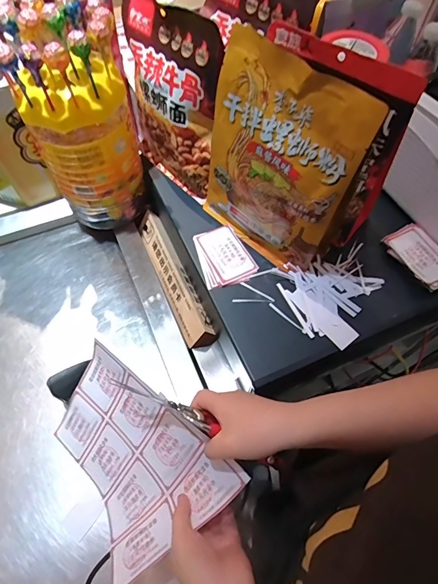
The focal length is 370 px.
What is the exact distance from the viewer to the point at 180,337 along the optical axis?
1.903ft

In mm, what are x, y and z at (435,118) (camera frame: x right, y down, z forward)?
(287, -230, 493)

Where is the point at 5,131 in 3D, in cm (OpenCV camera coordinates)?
(-31.8, -24.0, 55.3)

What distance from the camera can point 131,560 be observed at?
0.405m

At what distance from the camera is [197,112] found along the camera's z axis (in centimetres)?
48.9

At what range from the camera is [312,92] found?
1.242 ft

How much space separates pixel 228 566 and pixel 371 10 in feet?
2.871

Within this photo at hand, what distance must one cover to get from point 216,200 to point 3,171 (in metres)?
0.359

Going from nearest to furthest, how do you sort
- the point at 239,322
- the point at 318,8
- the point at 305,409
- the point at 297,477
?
1. the point at 305,409
2. the point at 297,477
3. the point at 239,322
4. the point at 318,8

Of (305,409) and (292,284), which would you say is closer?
(305,409)

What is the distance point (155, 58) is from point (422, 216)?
17.30 inches

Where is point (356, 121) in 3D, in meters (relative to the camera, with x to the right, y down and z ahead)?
(0.131, -0.162, 0.353)

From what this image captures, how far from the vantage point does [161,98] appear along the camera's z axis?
19.92 inches

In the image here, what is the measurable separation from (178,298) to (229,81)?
318 millimetres

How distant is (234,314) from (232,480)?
0.206 m

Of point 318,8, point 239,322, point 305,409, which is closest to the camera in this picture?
point 305,409

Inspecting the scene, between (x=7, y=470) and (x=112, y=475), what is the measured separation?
0.151m

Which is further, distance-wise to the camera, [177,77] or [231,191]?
[231,191]

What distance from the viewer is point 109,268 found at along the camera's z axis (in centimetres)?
66.1

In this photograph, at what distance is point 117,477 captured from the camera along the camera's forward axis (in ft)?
1.566

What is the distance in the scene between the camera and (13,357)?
576 mm

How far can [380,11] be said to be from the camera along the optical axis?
68.7cm
